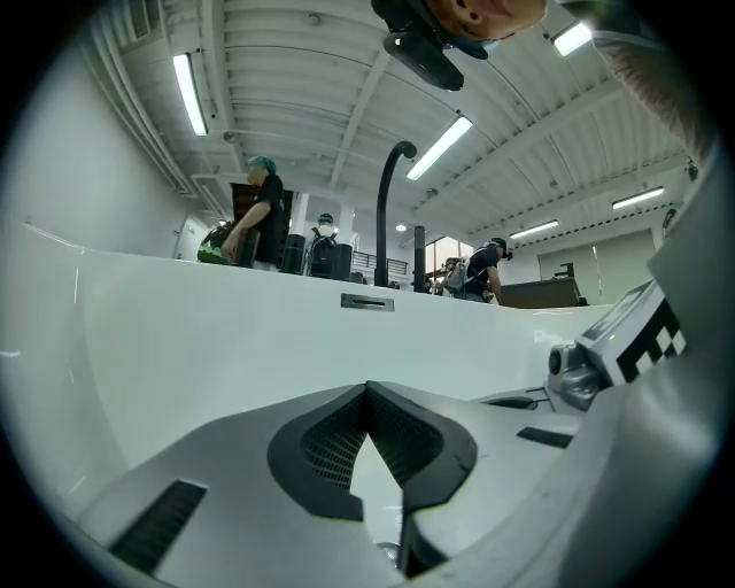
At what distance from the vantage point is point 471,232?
4140mm

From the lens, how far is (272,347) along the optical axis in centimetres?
25.7

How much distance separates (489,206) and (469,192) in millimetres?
688

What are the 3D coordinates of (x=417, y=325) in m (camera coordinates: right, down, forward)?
(0.106, 0.066, 0.365)

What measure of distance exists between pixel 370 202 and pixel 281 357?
11.335ft

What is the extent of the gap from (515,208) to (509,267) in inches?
97.71

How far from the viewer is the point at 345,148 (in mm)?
1917

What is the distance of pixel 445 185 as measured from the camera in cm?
264.5

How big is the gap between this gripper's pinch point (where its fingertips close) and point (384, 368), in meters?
0.229

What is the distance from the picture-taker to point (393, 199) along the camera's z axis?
10.609 feet

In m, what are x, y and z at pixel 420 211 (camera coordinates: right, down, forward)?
(1.129, -1.803, 3.437)

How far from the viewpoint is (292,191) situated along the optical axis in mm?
2880

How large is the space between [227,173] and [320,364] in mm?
3693

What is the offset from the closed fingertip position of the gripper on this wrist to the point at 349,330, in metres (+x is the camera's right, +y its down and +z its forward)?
(-0.042, 0.010, 0.201)

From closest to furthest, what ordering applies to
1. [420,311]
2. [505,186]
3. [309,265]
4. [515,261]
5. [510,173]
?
[420,311] < [309,265] < [510,173] < [505,186] < [515,261]

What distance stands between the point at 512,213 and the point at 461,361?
4.351 m

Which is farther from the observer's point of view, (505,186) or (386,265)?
(505,186)

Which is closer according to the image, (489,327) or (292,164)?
(489,327)

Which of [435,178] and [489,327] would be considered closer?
[489,327]

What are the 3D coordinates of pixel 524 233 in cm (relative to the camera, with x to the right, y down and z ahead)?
(352.0, -139.9, 301.5)

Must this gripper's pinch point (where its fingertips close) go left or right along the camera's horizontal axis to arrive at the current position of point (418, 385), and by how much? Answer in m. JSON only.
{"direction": "right", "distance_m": 0.100}

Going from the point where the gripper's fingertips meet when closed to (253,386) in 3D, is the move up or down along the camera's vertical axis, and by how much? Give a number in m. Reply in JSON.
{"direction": "down", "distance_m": 0.095}

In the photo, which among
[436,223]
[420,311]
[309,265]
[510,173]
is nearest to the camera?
[420,311]

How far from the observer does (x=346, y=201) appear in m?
2.924

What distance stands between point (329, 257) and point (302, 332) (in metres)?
1.602

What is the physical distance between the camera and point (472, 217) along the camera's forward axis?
345.4 cm

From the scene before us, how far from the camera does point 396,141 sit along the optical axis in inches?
75.28
